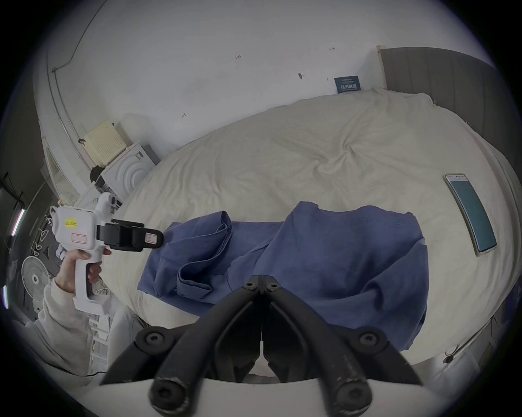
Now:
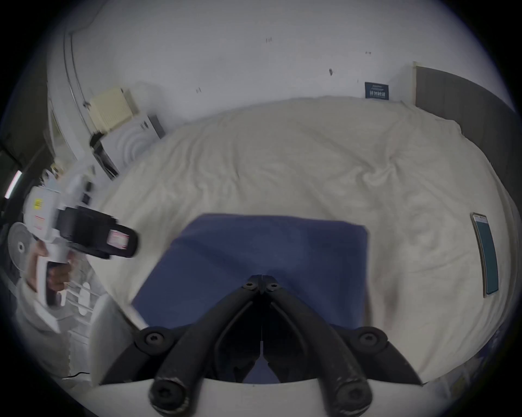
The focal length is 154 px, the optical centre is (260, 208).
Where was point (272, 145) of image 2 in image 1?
[246, 158]
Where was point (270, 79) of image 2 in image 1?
[246, 94]
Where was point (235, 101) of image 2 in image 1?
[219, 120]
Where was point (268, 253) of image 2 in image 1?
[236, 240]
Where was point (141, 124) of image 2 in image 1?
[136, 154]
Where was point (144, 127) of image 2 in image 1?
[139, 156]
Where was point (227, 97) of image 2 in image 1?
[211, 117]
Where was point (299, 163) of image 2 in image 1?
[266, 168]
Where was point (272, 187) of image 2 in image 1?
[244, 192]
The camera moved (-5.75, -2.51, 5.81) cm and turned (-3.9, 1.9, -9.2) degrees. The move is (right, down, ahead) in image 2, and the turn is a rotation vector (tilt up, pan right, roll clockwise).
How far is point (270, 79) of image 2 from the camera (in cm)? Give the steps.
In image 1: (246, 94)
Lens distortion: too large to triangulate
Depth by eye ≈ 79.1 cm
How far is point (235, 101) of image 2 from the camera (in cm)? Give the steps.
In image 1: (219, 120)
Lens distortion: too large to triangulate
Depth by eye ≈ 96.6 cm
